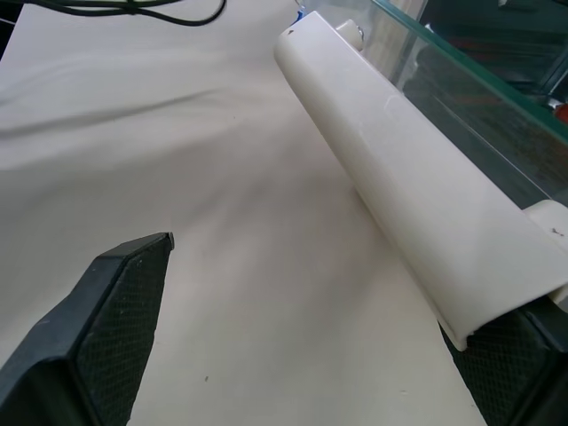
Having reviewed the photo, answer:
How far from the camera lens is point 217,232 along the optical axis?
226mm

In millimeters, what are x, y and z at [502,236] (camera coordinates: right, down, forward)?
(43, 5, 66)

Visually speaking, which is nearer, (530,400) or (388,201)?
(530,400)

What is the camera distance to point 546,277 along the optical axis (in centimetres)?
6.2

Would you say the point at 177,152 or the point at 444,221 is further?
the point at 177,152

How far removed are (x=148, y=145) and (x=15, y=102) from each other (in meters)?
0.122

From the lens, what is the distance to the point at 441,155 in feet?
0.259

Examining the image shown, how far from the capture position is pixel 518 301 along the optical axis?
0.061 meters

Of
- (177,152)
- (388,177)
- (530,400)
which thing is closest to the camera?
(530,400)

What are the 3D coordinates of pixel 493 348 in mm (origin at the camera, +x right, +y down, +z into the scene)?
(41, 26, 66)

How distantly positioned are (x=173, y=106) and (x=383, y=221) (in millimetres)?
265

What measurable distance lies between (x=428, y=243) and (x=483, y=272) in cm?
1.1

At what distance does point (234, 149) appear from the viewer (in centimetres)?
28.1

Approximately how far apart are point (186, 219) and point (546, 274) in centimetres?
20.1

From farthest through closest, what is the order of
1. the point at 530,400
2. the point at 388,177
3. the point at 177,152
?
the point at 177,152 → the point at 388,177 → the point at 530,400

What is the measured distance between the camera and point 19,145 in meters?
0.254

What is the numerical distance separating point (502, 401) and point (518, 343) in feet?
0.040

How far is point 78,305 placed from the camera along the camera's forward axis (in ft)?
0.205

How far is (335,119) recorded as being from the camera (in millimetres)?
103

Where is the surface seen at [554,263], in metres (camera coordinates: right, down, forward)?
(0.050, 0.009, 0.062)

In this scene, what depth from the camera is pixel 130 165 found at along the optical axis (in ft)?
0.842
